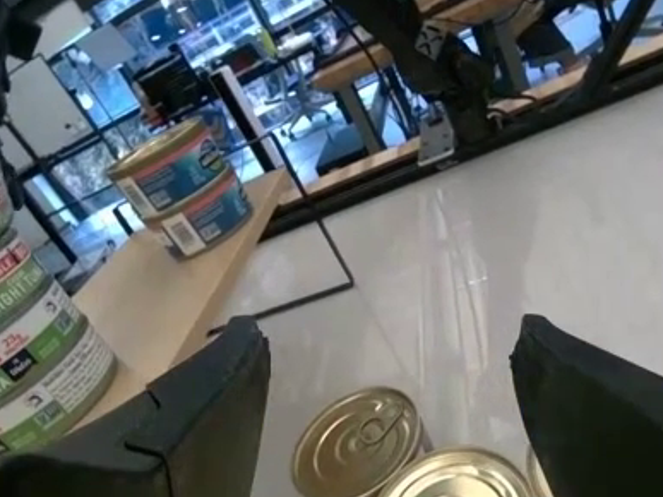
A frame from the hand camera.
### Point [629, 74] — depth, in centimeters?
66.7 centimeters

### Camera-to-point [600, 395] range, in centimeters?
7.4 centimeters

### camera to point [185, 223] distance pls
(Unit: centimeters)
42.7 centimeters

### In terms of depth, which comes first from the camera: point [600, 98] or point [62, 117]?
Point [600, 98]

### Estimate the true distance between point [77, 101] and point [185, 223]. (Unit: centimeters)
424.7 centimeters

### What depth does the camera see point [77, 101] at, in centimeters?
413.4 centimeters

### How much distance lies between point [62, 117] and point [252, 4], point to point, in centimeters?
167.9 centimeters

